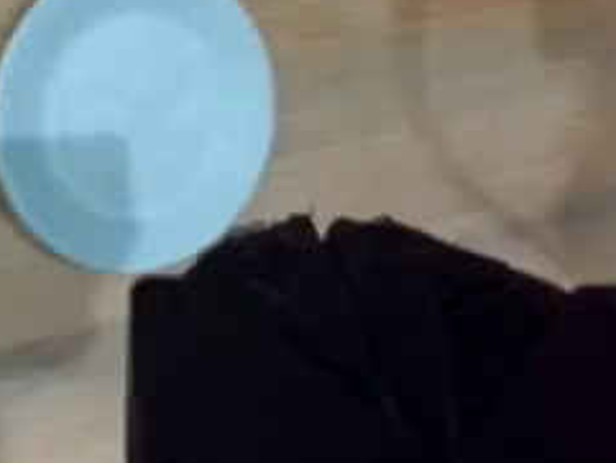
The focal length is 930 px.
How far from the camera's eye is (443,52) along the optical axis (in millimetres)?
426

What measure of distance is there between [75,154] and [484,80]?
0.203 metres

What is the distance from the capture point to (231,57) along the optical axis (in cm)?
35.4

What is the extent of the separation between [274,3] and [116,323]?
0.458ft

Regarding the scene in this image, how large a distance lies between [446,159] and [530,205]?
0.060 m

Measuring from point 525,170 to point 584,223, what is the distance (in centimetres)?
5.2

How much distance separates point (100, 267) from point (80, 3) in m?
0.095

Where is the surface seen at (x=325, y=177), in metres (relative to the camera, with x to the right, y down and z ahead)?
(0.007, -0.023, 0.399)

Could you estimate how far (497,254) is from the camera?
468 millimetres

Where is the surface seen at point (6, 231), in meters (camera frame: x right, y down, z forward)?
(-0.106, 0.001, 0.317)

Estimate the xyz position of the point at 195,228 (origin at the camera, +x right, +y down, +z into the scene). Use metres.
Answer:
(-0.043, -0.001, 0.356)

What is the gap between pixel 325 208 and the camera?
402mm

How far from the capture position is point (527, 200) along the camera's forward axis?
0.473 metres

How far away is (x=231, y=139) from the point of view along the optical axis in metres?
0.360

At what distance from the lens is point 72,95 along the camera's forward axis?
32.0 cm

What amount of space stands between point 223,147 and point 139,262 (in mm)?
55

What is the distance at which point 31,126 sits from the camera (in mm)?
312

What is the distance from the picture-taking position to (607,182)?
505mm
